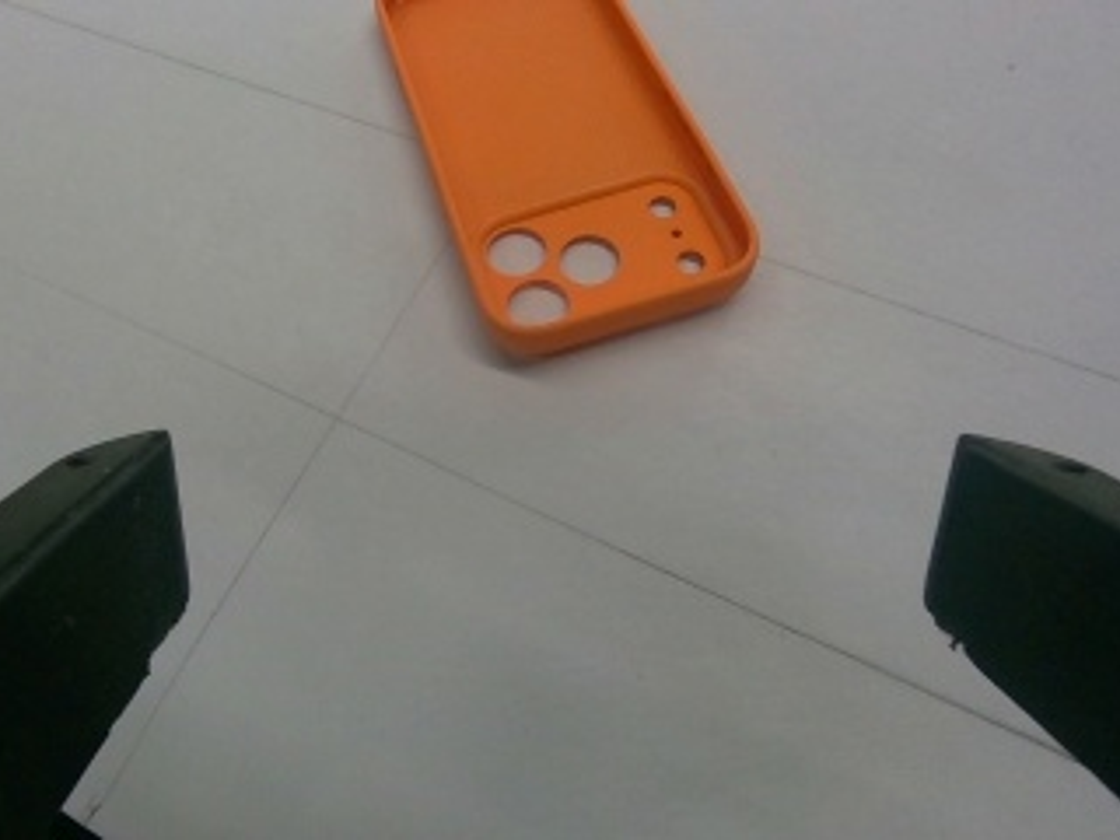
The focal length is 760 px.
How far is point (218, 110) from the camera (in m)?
0.25
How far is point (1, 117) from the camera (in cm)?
26.2
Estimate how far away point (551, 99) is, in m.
0.24
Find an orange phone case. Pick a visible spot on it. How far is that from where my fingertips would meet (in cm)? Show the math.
Where the fingertips would meet: pixel (541, 463), depth ≈ 11.2 cm
Orange phone case: pixel (603, 232), depth ≈ 21.9 cm
Ahead = object depth - fingertip depth = 21.9 - 11.2 = 10.7 cm
Right of the fingertips ≈ 2.6 cm
Down from the fingertips ≈ -6.0 cm
Total distance = √(ahead² + right² + down²) = √(10.7² + 2.6² + (-6.0)²) = 12.5 cm
